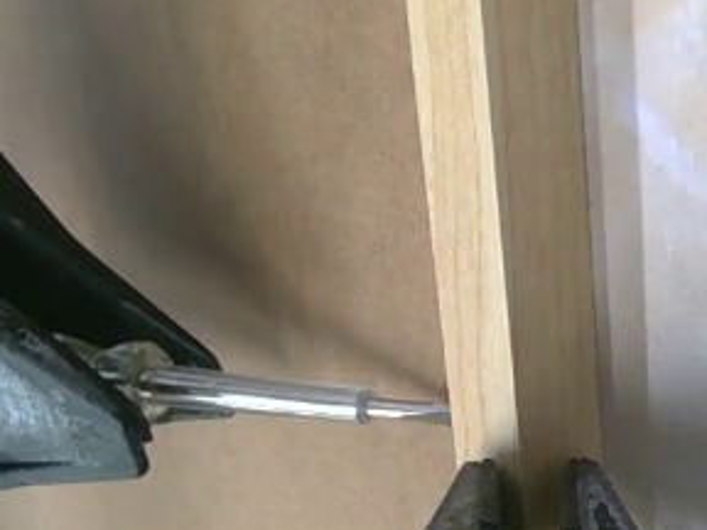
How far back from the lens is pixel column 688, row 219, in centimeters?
12.3 centimeters.
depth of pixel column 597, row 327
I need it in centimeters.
14.0 centimeters.
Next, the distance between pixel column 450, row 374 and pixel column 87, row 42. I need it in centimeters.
15.9 centimeters.
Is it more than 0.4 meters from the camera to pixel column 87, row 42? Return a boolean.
False
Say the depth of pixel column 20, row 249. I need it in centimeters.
20.8 centimeters.
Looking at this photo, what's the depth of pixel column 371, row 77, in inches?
6.7 inches.
